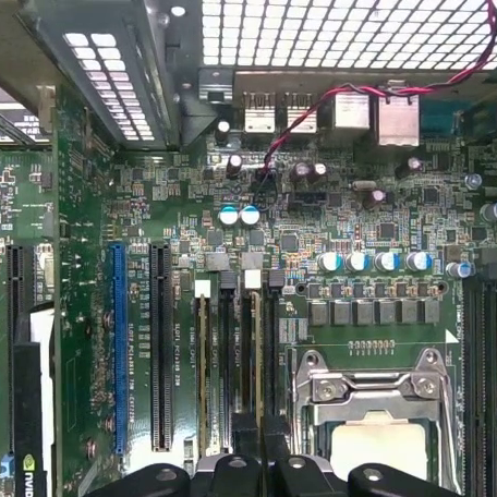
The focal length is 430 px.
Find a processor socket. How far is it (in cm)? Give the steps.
Location: (373, 432)
Opposite edges: (294, 422), (454, 419)
Apparent span = sqrt((454 - 294)**2 + (422 - 419)**2) = 160 px
Physical span ~ 7.5 cm
Depth = focal length * physical span / apparent span = 430 * 7.5 / 160 = 20.2 cm
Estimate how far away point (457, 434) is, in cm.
20.0
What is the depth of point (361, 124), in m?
0.171
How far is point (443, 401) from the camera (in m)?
0.196
